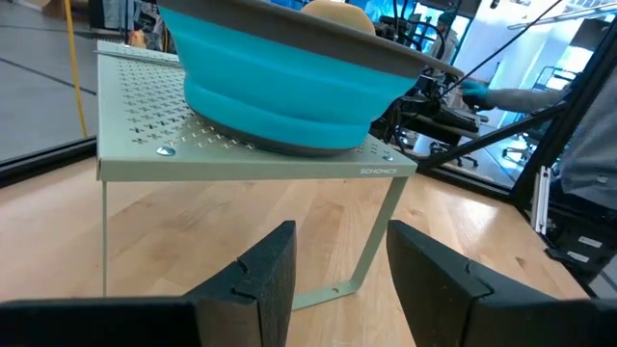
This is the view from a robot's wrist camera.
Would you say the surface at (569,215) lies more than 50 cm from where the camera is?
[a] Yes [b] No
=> [a] Yes
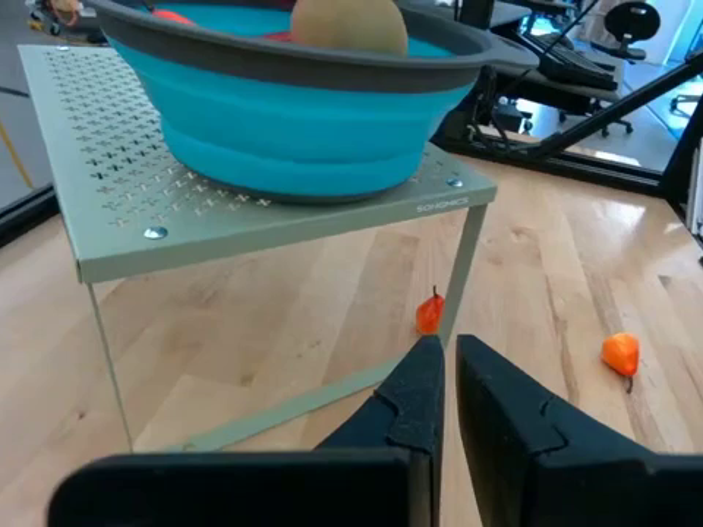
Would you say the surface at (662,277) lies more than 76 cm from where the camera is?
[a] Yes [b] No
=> [b] No
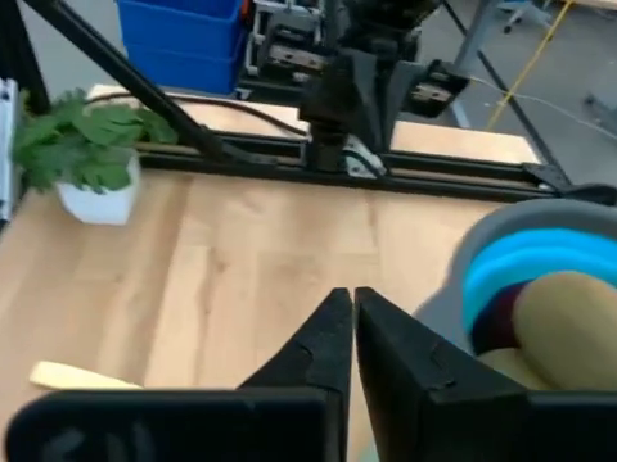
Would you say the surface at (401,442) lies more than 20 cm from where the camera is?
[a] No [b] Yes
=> [a] No
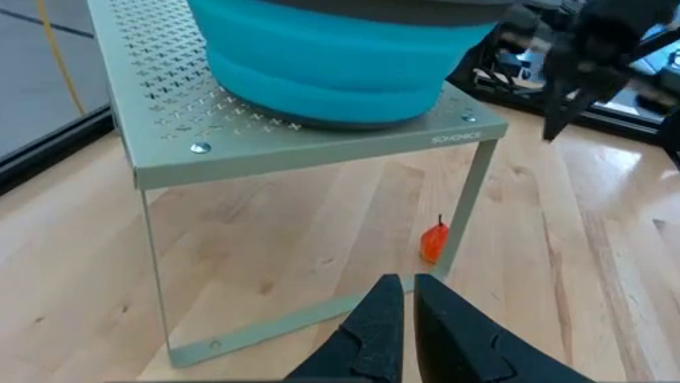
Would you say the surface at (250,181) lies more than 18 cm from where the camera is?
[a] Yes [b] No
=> [a] Yes
